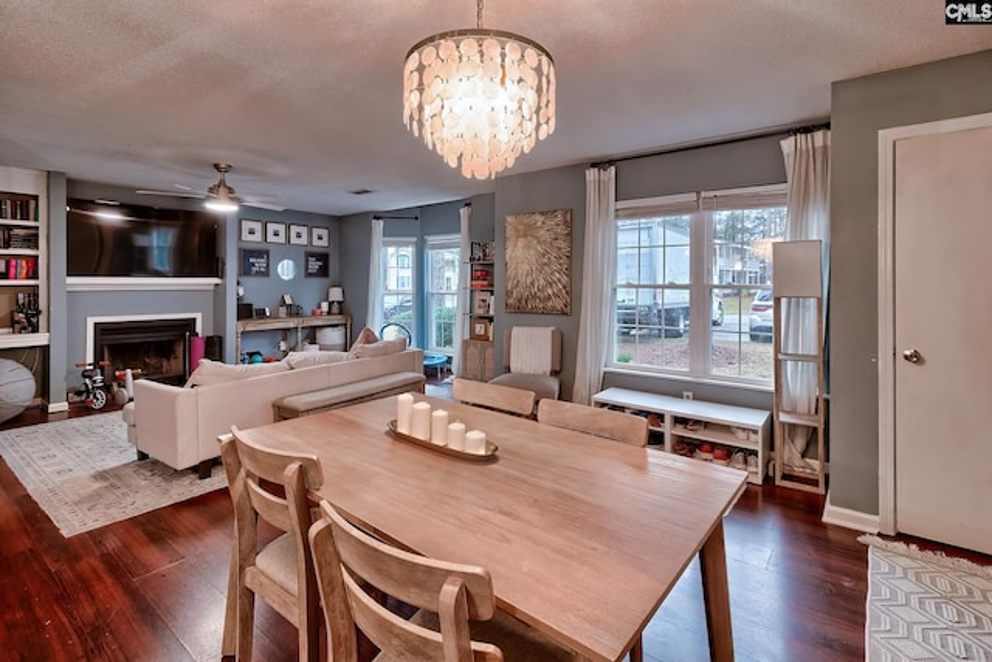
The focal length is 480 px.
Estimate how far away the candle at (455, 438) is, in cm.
179.3
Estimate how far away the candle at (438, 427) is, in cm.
186.9
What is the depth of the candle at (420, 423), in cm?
192.1
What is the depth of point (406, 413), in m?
1.98
